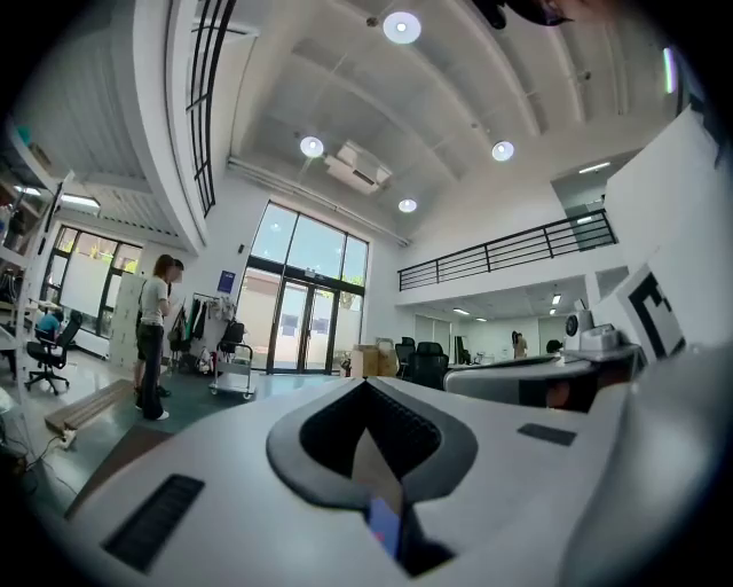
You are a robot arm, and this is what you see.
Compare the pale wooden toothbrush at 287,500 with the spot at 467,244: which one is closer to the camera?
I don't see a pale wooden toothbrush.
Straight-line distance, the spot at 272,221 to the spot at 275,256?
Straight line: 1.02 m.
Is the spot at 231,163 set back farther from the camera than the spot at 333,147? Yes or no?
No.
